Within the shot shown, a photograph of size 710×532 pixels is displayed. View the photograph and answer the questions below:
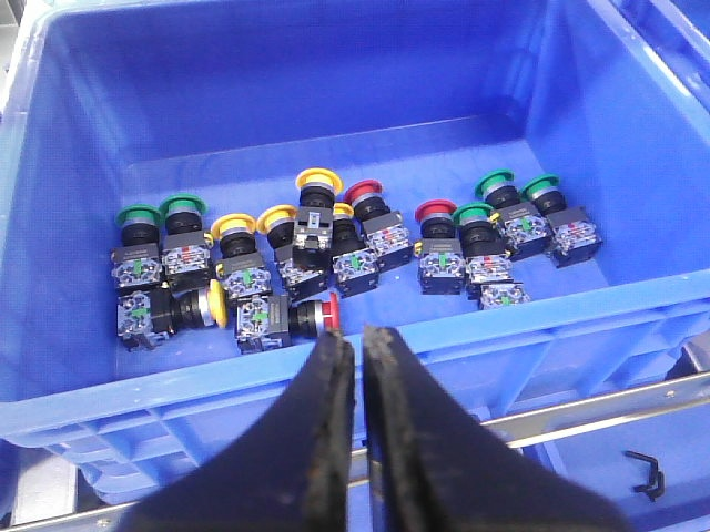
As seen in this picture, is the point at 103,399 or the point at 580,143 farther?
the point at 580,143

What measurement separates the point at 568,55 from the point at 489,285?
0.21m

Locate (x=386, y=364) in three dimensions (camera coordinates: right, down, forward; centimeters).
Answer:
(0.5, 2.1, 9.5)

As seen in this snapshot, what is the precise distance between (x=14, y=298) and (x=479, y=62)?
428 mm

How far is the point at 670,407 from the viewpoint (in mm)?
391

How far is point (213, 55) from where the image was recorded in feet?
1.49

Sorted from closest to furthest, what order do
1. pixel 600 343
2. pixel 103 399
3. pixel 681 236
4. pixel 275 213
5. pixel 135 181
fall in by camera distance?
1. pixel 103 399
2. pixel 600 343
3. pixel 681 236
4. pixel 275 213
5. pixel 135 181

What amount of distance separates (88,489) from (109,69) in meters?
0.31

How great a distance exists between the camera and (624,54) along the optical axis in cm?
39.0

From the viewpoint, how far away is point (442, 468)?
61 millimetres

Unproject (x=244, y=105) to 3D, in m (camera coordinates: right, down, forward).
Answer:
(-0.102, -0.125, 0.502)

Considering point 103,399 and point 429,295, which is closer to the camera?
point 103,399

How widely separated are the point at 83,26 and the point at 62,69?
0.119 feet

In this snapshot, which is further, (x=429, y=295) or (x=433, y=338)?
(x=429, y=295)

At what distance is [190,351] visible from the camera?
0.41m

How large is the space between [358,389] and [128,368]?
24.6 cm

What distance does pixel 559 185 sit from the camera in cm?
50.4

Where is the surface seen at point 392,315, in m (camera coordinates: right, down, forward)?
(0.029, 0.060, 0.441)

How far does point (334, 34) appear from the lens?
0.46 metres

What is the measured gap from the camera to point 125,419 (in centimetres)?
25.4

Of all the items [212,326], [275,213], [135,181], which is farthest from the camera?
[135,181]

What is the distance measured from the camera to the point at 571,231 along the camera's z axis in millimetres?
452

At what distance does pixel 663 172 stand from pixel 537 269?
129 mm
